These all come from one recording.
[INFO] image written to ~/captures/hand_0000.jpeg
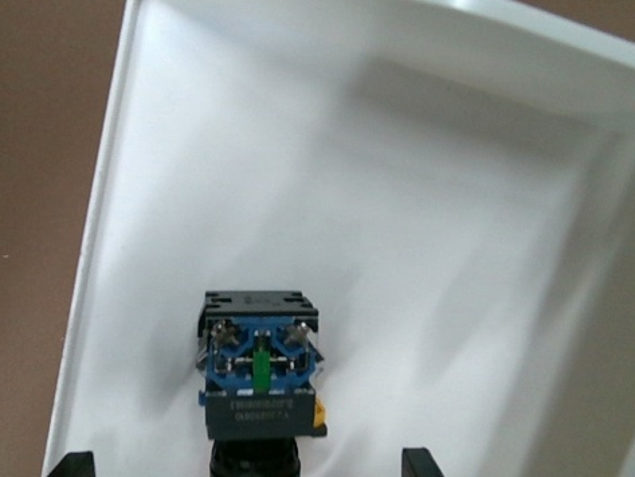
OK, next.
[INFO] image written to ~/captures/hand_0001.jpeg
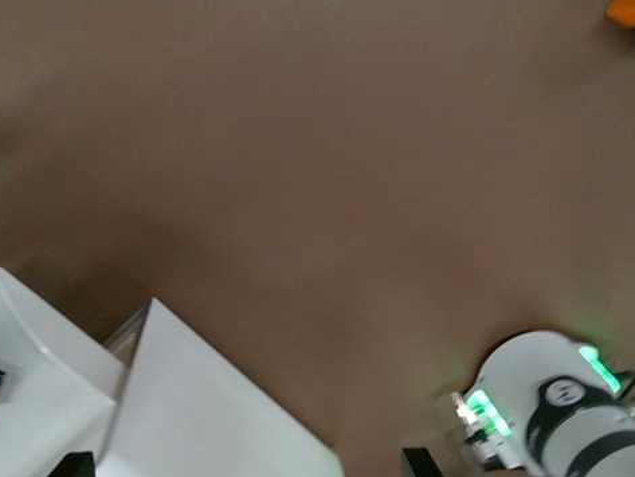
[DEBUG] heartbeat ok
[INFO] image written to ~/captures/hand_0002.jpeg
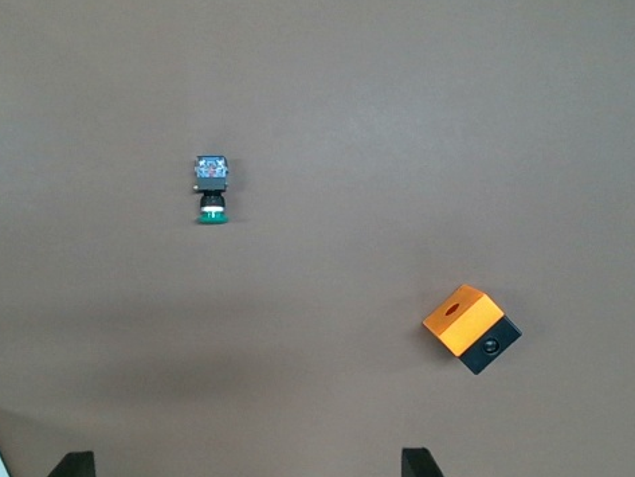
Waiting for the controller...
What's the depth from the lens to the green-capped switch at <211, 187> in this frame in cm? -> Approx. 61.1 cm.
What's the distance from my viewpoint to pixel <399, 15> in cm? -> Approx. 63.2 cm.
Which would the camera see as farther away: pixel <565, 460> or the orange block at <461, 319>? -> Pixel <565, 460>.
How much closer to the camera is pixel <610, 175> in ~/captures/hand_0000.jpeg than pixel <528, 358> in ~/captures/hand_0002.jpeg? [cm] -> 48.9 cm.
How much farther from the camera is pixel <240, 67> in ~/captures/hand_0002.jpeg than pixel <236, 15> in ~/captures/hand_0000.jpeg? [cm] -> 48.0 cm.
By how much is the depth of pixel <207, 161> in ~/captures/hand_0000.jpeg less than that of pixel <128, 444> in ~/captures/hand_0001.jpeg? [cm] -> 20.4 cm.
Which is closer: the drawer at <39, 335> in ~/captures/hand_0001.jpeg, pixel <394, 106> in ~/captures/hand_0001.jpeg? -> The drawer at <39, 335> in ~/captures/hand_0001.jpeg.
